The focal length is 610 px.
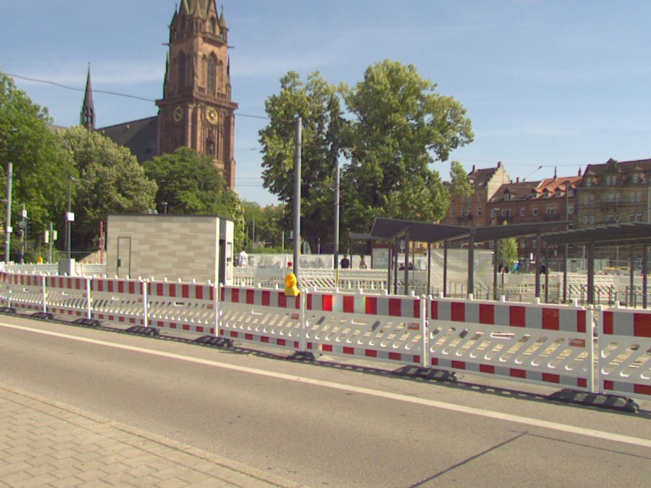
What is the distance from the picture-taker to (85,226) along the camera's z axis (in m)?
68.2

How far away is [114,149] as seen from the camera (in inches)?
2832

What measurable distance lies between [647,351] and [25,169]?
206 ft

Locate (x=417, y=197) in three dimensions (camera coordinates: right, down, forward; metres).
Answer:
(8.25, -4.06, 55.92)

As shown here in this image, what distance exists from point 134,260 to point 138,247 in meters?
0.44

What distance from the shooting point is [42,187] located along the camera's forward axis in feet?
204

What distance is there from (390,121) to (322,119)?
10782mm

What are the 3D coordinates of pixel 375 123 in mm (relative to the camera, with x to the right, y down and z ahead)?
(4623, -11063, 58285)

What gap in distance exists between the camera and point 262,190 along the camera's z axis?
60842 mm

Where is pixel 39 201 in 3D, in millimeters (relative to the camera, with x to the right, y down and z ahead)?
(-28994, -4161, 60379)

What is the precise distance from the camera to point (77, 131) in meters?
69.9

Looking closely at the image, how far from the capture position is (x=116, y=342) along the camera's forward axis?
35.4ft

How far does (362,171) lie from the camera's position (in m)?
56.2

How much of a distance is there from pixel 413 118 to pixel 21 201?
39.7m

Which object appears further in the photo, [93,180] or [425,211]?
[93,180]

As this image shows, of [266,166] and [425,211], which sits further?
[266,166]

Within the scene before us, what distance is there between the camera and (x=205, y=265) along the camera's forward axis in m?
19.6

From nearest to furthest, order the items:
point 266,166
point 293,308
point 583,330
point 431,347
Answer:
point 583,330
point 293,308
point 431,347
point 266,166

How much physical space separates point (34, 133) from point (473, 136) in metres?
42.8

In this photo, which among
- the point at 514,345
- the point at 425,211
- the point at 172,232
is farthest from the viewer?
the point at 425,211

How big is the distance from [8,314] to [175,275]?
17.1 ft

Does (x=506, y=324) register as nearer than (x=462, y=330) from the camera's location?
Yes

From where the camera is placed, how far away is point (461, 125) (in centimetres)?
5677
